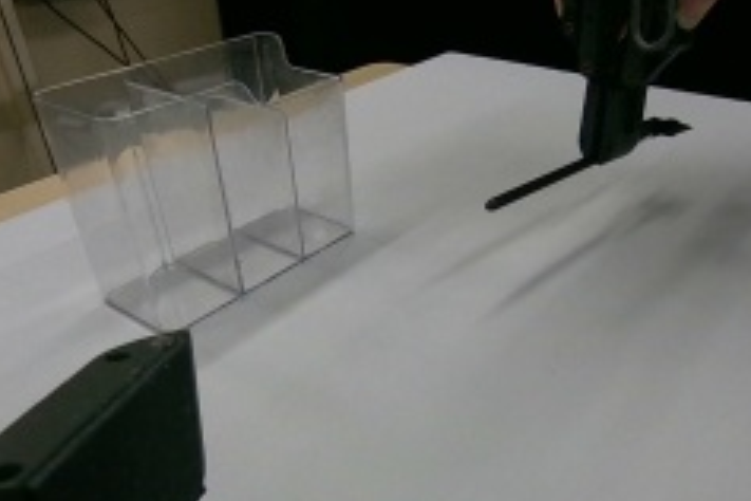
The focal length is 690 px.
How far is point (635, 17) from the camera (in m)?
0.310
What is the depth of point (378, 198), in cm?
42.6
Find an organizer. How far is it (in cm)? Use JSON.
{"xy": [198, 137], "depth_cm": 28.2}
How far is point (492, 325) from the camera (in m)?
0.315
